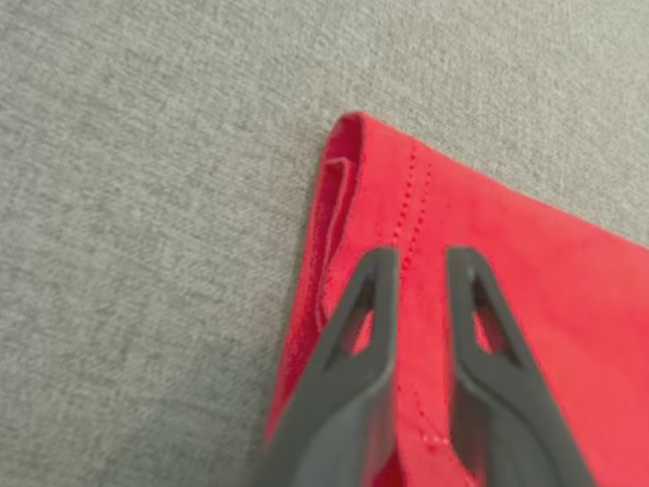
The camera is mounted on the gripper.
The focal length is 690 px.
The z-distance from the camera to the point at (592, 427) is 6.4 inches.
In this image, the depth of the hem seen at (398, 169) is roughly 5.7 inches.
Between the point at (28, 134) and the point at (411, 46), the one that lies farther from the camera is the point at (411, 46).
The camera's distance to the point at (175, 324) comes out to 5.0 inches.
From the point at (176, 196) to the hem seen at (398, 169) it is 1.8 inches.
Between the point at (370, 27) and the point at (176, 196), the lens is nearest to the point at (176, 196).
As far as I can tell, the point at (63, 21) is 5.1 inches from the camera.
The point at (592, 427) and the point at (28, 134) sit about 5.5 inches from each other.
